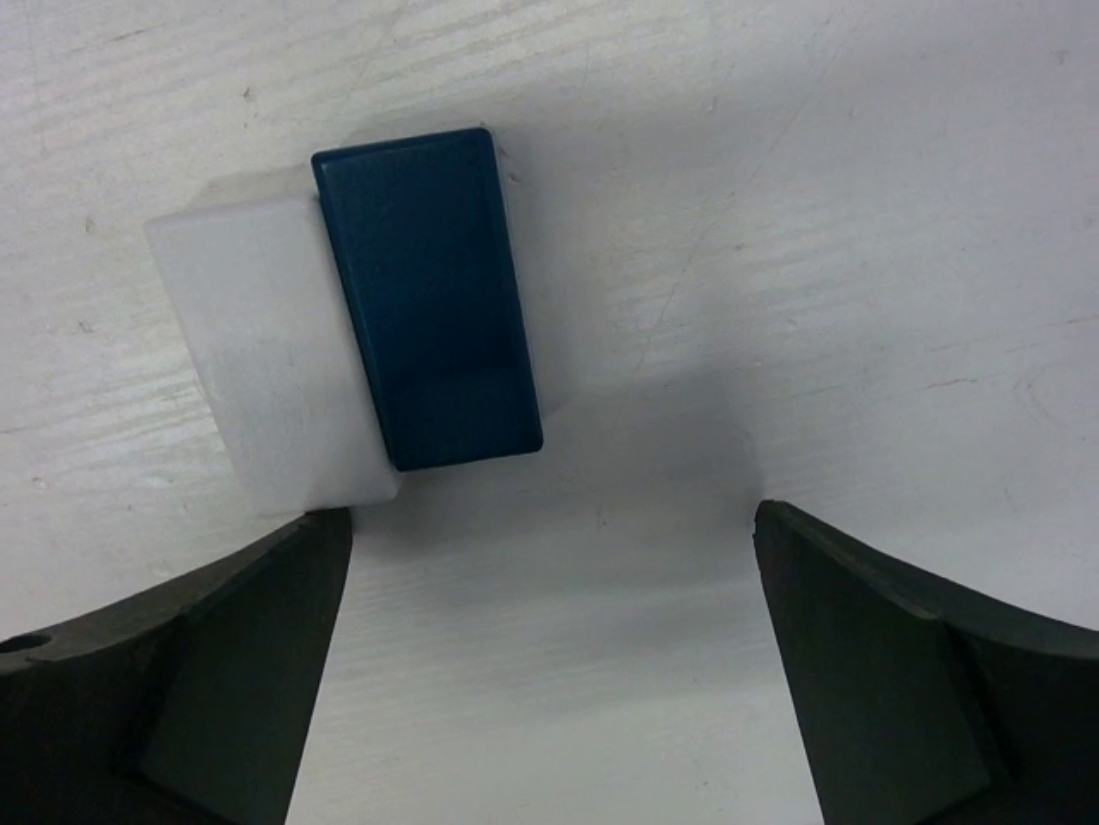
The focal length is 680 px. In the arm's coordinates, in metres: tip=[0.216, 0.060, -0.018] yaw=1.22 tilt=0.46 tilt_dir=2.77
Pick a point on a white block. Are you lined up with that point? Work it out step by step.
White block: at (249, 275)
Spot straight below the gripper: (557, 502)
Error right in the picture ≈ -0.052 m
Error up in the picture ≈ 0.053 m
Picture right, in the arm's axes = (cos(yaw), sin(yaw)) = (cos(1.22), sin(1.22)) = (0.344, 0.939)
Picture up, in the arm's axes = (-sin(yaw), cos(yaw)) = (-0.939, 0.344)
Move = error right * picture right + error up * picture up = -0.052 * (0.344, 0.939) + 0.053 * (-0.939, 0.344) = (-0.068, -0.031) m
Target = tip + move = (0.216, 0.060) + (-0.068, -0.031) = (0.148, 0.029) m
Distance to move = sqrt((-0.068)^2 + (-0.031)^2) = 0.075 m
Lined up (within 0.02 m)? 0.075 >= 0.02, so no
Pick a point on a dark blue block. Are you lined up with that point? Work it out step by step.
Dark blue block: at (414, 207)
Spot straight below the gripper: (557, 502)
Error right in the picture ≈ -0.024 m
Error up in the picture ≈ 0.065 m
Picture right, in the arm's axes = (cos(yaw), sin(yaw)) = (cos(1.22), sin(1.22)) = (0.344, 0.939)
Picture up, in the arm's axes = (-sin(yaw), cos(yaw)) = (-0.939, 0.344)
Move = error right * picture right + error up * picture up = -0.024 * (0.344, 0.939) + 0.065 * (-0.939, 0.344) = (-0.069, 0.000) m
Target = tip + move = (0.216, 0.060) + (-0.069, 0.000) = (0.147, 0.060) m
Distance to move = sqrt((-0.069)^2 + 0.000^2) = 0.069 m
Lined up (within 0.02 m)? 0.069 >= 0.02, so no
